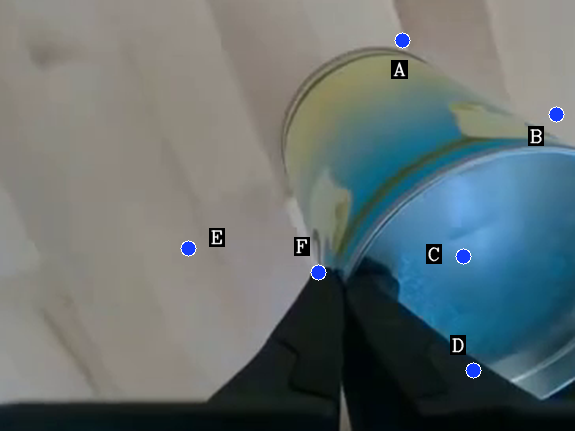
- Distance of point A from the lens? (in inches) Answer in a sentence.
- It's roughly 10.5 inches from the lens.
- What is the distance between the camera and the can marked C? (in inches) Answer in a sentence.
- The can marked C sits about 4.4 inches away.
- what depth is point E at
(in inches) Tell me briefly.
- Estimated at 11.6 inches.
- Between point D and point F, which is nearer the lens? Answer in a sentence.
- The closer one is point D.
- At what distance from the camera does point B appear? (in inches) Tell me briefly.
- 11.1 inches from the camera.
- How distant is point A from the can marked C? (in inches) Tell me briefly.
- Approximately 7.4 inches.
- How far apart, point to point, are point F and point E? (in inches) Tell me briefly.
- Best guess: 8.1 inches.
